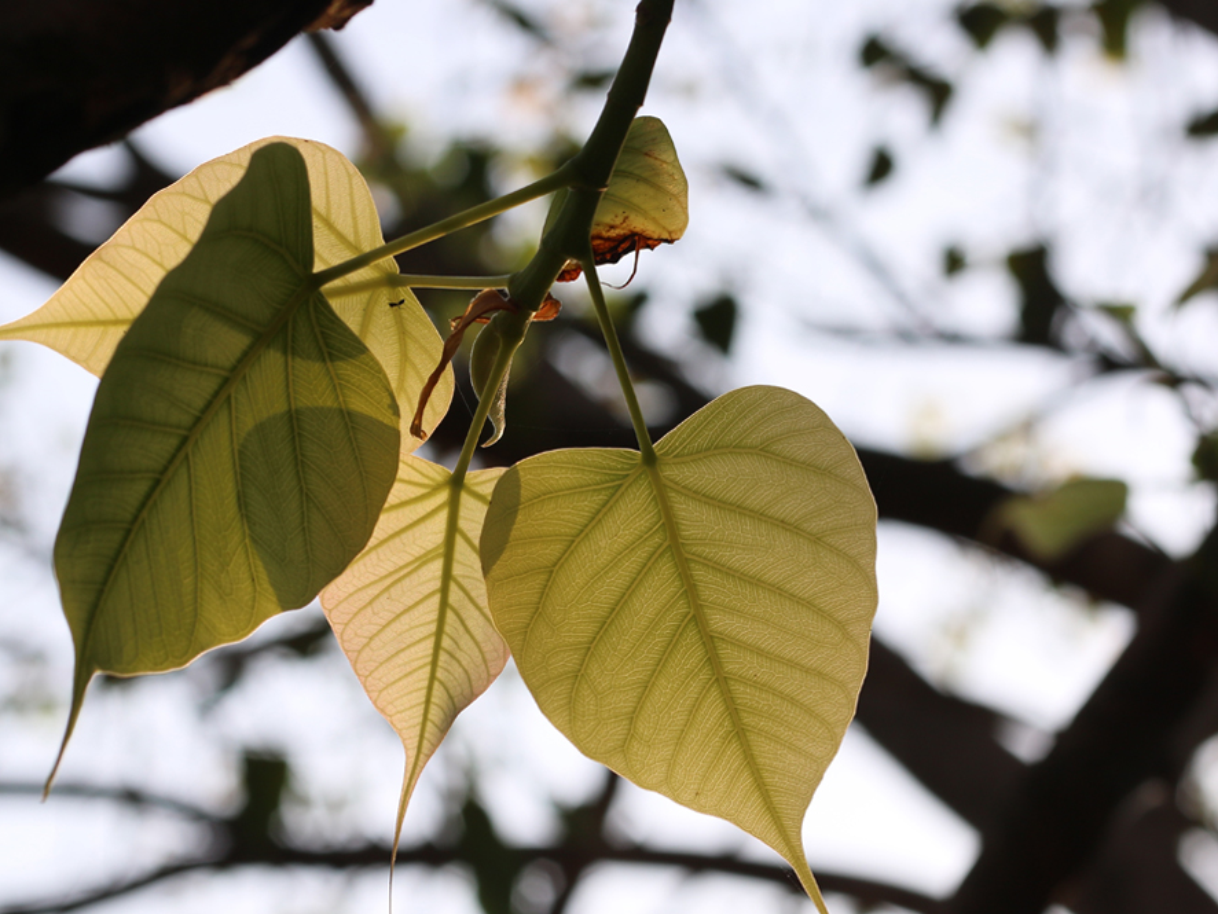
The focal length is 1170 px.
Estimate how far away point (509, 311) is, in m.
0.20
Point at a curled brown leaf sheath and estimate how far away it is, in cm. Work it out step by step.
Pixel: (457, 338)
Edge pixels: (411, 433), (546, 296)
Size in the image = √((546 − 411)² + (433 − 296)²) = 192 px
Physical size ≈ 3.2 cm
Distance = focal length × physical size ÷ size in the image = 1170 × 3.2 ÷ 192 = 19.5 cm
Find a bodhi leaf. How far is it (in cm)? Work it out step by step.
Pixel: (222, 446)
Edge pixels: (54, 773), (301, 164)
Size in the image = √((301 − 54)² + (773 − 164)²) = 657 px
Physical size ≈ 10.6 cm
Distance = focal length × physical size ÷ size in the image = 1170 × 10.6 ÷ 657 = 18.9 cm
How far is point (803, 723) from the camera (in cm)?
22.7
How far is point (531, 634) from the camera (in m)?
0.23
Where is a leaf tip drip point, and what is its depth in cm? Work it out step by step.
Pixel: (69, 726)
Edge pixels: (43, 801), (87, 668)
Size in the image = √((87 − 43)² + (801 − 668)²) = 140 px
Physical size ≈ 2.0 cm
Distance = focal length × physical size ÷ size in the image = 1170 × 2.0 ÷ 140 = 16.7 cm
